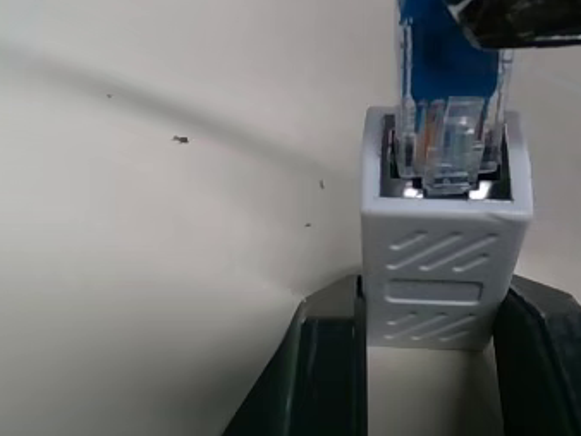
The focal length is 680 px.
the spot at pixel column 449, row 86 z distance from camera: 7.6 centimetres.
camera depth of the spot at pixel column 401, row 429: 9.1 centimetres.
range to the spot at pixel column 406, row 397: 9.5 centimetres.
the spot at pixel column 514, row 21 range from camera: 6.6 centimetres.
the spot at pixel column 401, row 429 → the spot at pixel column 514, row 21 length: 5.5 centimetres.
